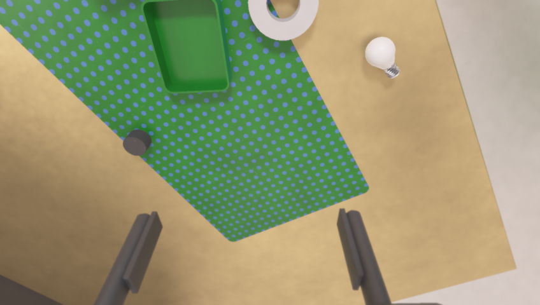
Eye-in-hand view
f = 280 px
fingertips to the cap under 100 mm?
No
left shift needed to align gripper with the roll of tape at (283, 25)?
No
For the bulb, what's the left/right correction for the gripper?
122 mm right
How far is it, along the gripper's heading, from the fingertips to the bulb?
203 mm
